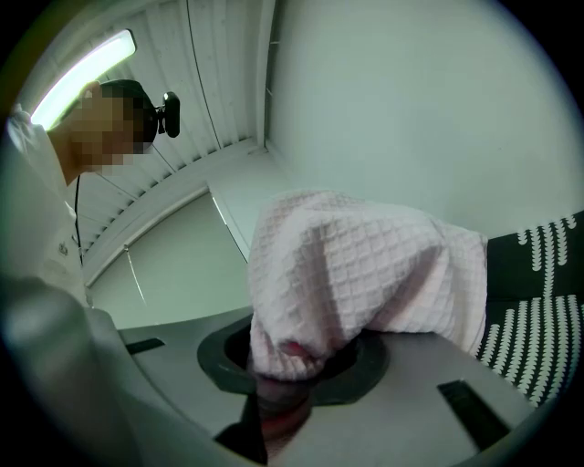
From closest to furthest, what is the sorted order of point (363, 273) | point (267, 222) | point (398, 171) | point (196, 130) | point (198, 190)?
point (363, 273)
point (267, 222)
point (398, 171)
point (196, 130)
point (198, 190)

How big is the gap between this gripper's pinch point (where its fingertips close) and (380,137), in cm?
97.1

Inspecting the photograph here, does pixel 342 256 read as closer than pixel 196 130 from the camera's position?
Yes

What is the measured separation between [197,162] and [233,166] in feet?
1.778

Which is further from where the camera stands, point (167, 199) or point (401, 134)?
point (167, 199)

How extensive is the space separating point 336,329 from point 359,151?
1080 millimetres

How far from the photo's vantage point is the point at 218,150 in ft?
5.670

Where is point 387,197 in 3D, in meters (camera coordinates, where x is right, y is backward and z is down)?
(0.648, -0.824, -0.240)

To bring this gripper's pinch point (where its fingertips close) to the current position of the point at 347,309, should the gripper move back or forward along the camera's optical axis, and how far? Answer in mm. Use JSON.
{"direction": "back", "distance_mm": 47}

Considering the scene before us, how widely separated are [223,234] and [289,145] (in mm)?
1434

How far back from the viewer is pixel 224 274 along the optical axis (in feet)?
5.259

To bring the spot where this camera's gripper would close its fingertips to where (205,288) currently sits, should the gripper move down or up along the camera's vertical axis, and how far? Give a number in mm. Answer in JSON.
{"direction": "down", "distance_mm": 671}

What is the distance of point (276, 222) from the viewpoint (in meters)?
0.084

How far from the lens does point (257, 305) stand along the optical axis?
71 millimetres

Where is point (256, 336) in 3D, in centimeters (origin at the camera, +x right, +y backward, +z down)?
(-2.0, -6.3, 5.7)

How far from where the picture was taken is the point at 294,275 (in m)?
0.065

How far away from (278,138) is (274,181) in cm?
59.4

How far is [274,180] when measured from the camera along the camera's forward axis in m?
1.847

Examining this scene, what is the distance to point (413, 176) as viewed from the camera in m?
0.591

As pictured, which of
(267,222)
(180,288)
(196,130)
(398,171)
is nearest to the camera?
(267,222)

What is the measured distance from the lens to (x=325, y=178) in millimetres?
1310

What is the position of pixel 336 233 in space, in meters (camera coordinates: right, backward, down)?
(0.022, -0.068, 0.001)

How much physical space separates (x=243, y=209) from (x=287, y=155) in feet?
3.014

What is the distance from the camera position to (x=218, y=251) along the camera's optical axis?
1.661 m

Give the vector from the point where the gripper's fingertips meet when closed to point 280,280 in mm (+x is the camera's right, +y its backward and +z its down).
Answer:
(1, 41, -29)

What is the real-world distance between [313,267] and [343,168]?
1186 millimetres

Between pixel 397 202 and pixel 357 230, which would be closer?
pixel 357 230
